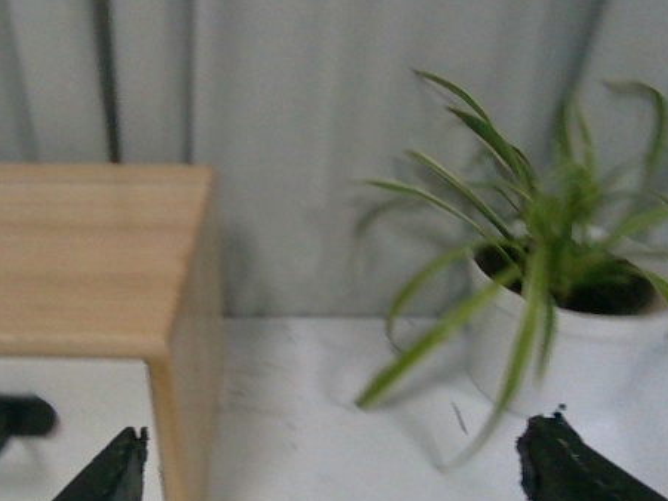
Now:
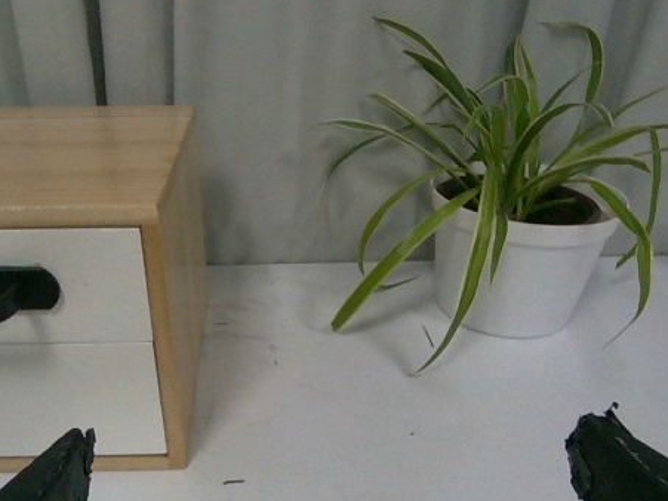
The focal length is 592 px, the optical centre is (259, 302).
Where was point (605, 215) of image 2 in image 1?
[661, 302]
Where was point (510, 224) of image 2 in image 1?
[558, 313]
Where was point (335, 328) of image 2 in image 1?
[360, 405]
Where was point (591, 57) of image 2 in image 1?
[655, 118]
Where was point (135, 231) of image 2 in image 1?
[141, 366]
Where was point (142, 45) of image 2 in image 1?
[160, 95]
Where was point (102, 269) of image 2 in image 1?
[104, 400]
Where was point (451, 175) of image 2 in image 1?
[492, 243]
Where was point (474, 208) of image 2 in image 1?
[517, 290]
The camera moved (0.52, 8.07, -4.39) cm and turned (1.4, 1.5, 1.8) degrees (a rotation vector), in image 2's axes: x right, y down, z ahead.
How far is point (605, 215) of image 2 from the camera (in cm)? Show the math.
In image 1: (661, 302)
Lens distortion: small
With the camera's turn undone = (661, 302) rotated by (-1.4, -1.5, -1.8) degrees = (639, 304)
Disparity in y = 304 − 215 = 89 px
Pixels from centre = 304 − 302 = 2 px
Depth = (focal length × move down − pixels from centre × move ahead) ÷ disparity = (592 × 8.07 − 2 × (-4.39)) ÷ 89 = (4777.44 − (-8.78)) ÷ 89 = 4786.22 ÷ 89 = 53.8 cm
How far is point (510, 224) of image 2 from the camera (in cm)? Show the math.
In image 1: (558, 313)
Lens distortion: small
With the camera's turn undone = (558, 313) rotated by (-1.4, -1.5, -1.8) degrees = (539, 318)
Disparity in y = 318 − 224 = 94 px
Pixels from centre = 318 − 302 = 16 px
Depth = (focal length × move down − pixels from centre × move ahead) ÷ disparity = (592 × 8.07 − 16 × (-4.39)) ÷ 94 = (4777.44 − (-70.24)) ÷ 94 = 4847.68 ÷ 94 = 51.6 cm
